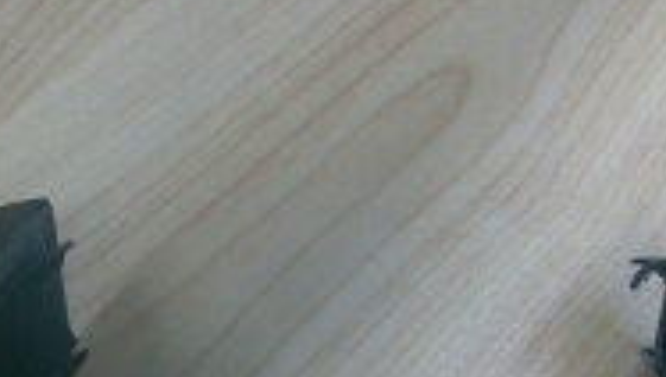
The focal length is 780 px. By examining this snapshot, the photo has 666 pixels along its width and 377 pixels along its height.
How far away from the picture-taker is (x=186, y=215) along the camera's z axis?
113 millimetres

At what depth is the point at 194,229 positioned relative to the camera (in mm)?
112

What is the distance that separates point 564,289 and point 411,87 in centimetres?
3.9

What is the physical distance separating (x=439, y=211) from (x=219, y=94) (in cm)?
3.9

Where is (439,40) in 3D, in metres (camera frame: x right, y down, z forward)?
(0.017, -0.024, 0.129)

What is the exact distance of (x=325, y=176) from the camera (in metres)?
0.116

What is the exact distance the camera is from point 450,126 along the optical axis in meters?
0.121

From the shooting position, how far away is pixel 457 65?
127mm

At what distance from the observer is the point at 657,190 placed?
11.7cm

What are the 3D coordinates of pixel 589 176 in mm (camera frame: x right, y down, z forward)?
(38, -2, 118)

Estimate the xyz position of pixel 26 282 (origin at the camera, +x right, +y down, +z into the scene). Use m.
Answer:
(-0.034, 0.010, 0.083)

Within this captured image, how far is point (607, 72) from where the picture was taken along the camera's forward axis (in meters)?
0.127

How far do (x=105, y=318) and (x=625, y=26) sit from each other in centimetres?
9.5

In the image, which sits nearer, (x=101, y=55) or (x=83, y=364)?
(x=83, y=364)

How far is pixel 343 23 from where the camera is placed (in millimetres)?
130

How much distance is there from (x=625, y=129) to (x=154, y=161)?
0.237 feet

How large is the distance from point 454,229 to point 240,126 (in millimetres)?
36

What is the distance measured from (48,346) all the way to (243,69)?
0.055 meters

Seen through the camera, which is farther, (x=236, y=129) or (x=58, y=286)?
(x=236, y=129)

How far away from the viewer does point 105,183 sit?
115mm
